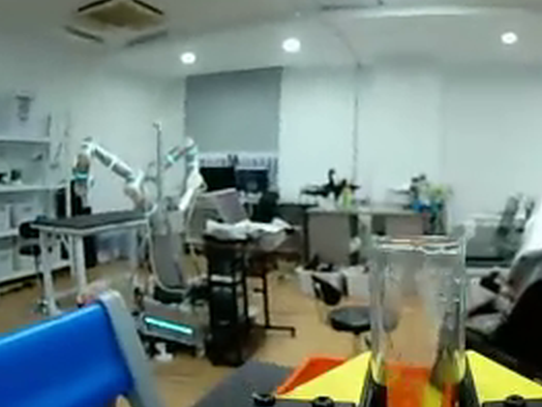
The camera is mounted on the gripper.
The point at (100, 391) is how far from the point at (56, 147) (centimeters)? 499.6
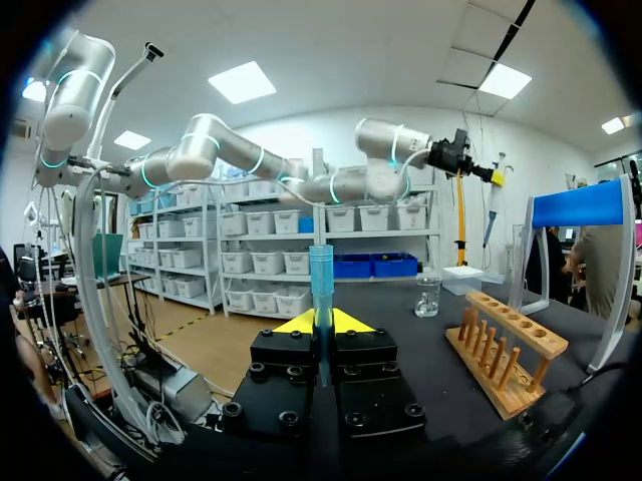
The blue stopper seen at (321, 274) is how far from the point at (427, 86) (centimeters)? 275.1
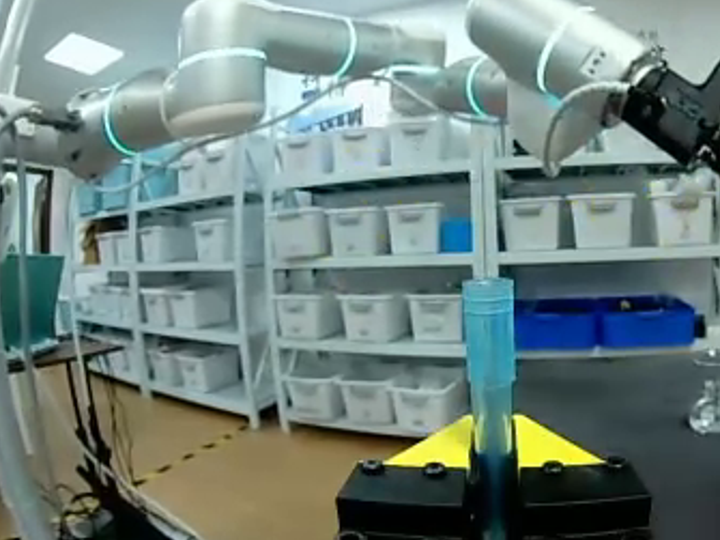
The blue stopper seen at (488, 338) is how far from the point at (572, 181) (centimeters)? 231.6
